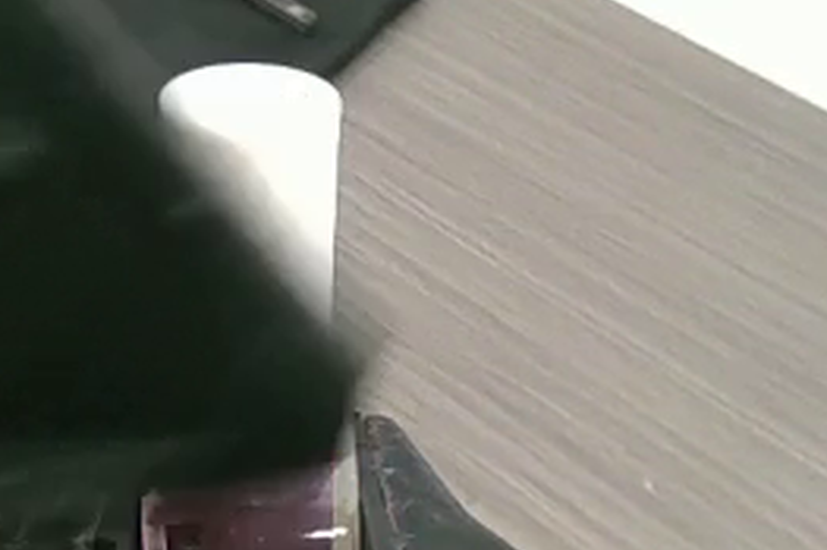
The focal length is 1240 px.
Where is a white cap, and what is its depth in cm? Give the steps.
Pixel: (256, 124)
Edges: (238, 208), (340, 125)
Apparent span = sqrt((340 - 238)**2 + (208 - 125)**2) = 132 px
Physical span ~ 1.1 cm
Distance = focal length * physical span / apparent span = 1240 * 1.1 / 132 = 10.3 cm
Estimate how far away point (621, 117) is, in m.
0.626
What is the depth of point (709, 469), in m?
0.488
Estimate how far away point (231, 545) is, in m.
0.109
